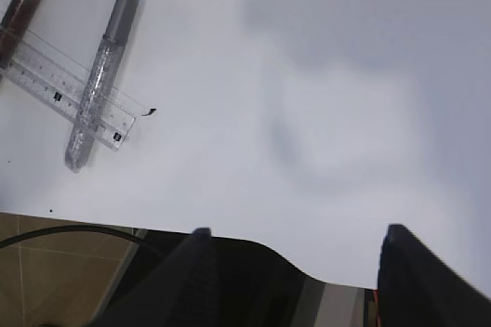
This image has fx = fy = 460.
<question>Is the claim 'the ruler near (56, 87) is not on the right side of the photo' correct?</question>
<answer>yes</answer>
<question>To measure how far the glue pen near (98, 77) is from the gripper, holding the tape's zero end at the glue pen near (98, 77), which way would the tape run as seen from the camera, right or left?</question>
<answer>right</answer>
